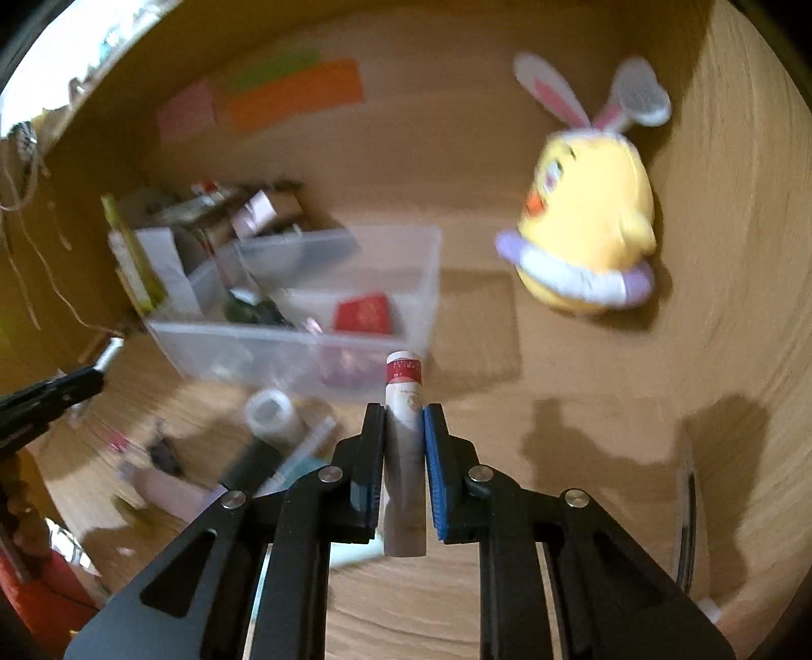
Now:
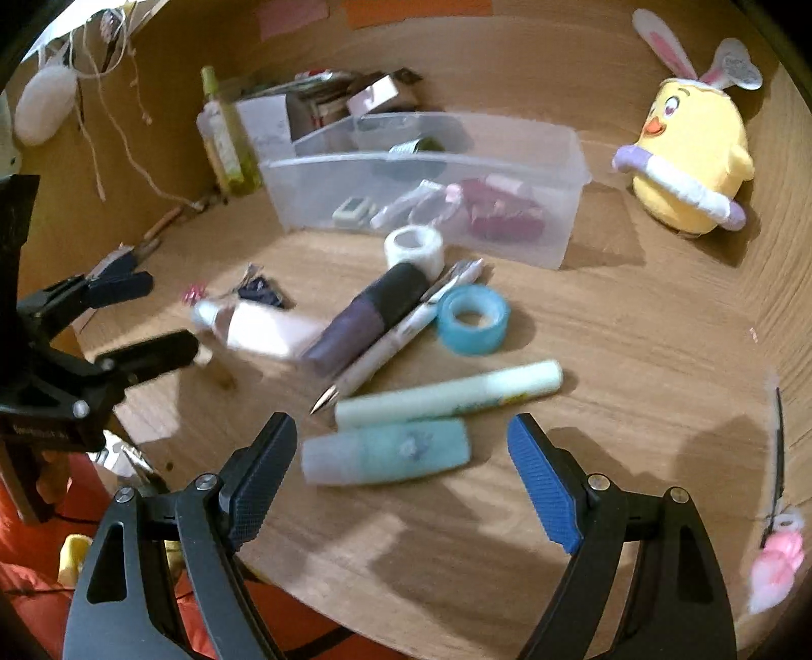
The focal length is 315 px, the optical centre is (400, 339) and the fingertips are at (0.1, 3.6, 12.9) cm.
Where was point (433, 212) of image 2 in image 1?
[288, 373]
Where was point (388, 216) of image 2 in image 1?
[258, 371]
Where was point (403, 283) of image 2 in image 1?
[256, 463]
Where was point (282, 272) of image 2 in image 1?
[181, 429]
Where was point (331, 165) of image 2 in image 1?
[198, 335]
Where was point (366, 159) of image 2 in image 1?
[221, 333]
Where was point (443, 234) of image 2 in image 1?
[299, 394]
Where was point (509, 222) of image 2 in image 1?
[357, 372]
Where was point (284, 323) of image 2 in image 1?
[181, 490]
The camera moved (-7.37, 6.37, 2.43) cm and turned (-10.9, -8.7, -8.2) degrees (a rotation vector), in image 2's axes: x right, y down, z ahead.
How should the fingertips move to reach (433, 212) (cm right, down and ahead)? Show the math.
Same point in image 1: (288, 373)
Lens distortion: too large to triangulate
Depth ≈ 21.3 cm
Right of the camera ≈ 2.4 cm
Down from the camera ≈ -9.1 cm
From the fingertips = (right, down, depth) − fingertips = (2.4, -9.1, 21.3) − (0.1, 3.6, 12.9) = (2.3, -12.7, 8.4) cm
Would closing now pinch that exact spot? no
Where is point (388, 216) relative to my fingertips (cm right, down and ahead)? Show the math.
Same point in image 1: (258, 371)
Lens distortion: too large to triangulate
Depth ≈ 23.2 cm
Right of the camera ≈ -0.9 cm
Down from the camera ≈ -9.5 cm
From the fingertips = (right, down, depth) − fingertips = (-0.9, -9.5, 23.2) − (0.1, 3.6, 12.9) = (-1.0, -13.1, 10.3) cm
Would closing now pinch that exact spot? no
